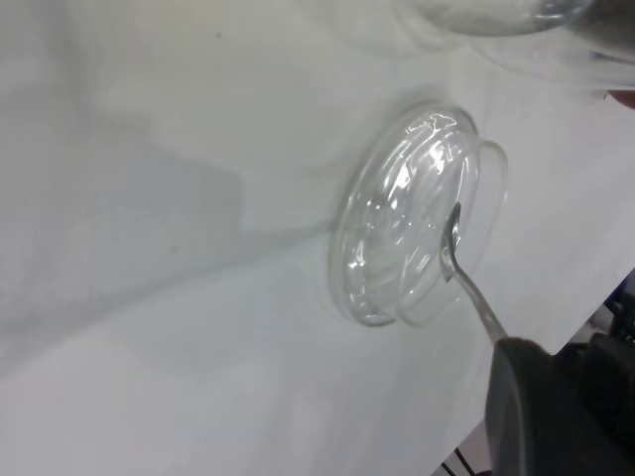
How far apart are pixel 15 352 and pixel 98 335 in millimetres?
19

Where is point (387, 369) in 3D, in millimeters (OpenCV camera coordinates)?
(30, 59, 286)

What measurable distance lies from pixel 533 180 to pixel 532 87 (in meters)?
0.067

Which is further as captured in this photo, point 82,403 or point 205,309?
point 205,309

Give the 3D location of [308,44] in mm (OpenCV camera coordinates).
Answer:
(-4, -53, 160)

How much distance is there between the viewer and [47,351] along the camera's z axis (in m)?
0.135

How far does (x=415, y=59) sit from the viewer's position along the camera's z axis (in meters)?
0.203

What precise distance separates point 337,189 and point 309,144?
2.5 centimetres

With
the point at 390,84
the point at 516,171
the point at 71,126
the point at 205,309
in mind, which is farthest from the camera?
the point at 516,171

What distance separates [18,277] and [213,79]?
2.36 inches

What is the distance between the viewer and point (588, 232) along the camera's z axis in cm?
49.5

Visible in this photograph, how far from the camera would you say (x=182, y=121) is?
0.139 metres

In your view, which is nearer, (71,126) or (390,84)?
(71,126)

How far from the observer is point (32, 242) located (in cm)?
12.2

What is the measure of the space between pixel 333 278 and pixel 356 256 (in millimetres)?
13

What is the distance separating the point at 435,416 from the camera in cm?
36.9

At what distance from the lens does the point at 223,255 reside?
167 mm

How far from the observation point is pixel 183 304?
0.533ft

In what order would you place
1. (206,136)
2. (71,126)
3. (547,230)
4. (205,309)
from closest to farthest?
(71,126)
(206,136)
(205,309)
(547,230)

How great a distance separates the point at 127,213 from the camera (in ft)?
0.450

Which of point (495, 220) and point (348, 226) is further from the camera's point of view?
point (495, 220)

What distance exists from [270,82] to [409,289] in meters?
0.139

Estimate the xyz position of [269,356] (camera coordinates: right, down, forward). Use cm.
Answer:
(-1.8, 3.8, 20.5)
